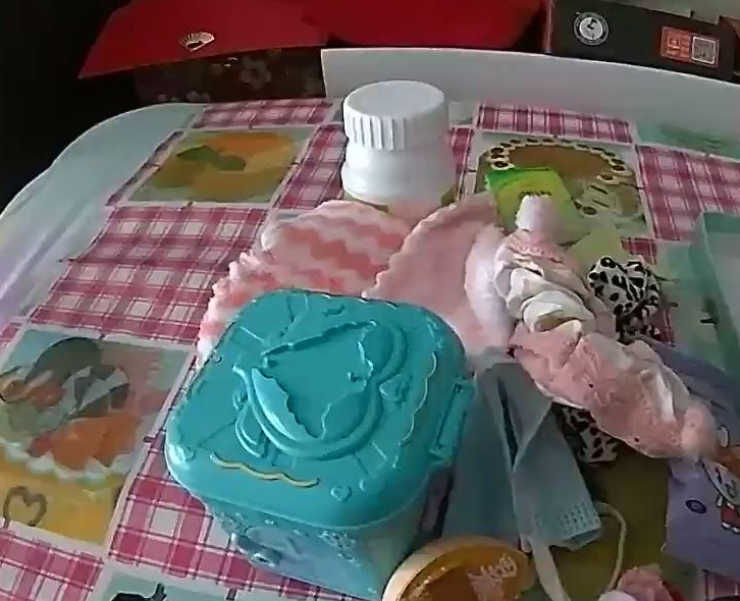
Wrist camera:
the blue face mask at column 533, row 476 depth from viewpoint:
21 centimeters
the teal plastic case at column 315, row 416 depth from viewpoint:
17 centimeters
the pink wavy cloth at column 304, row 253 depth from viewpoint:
28 centimeters
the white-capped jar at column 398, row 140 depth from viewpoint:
29 centimeters
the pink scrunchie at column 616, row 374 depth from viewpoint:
18 centimeters
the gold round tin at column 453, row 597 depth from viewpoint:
18 centimeters
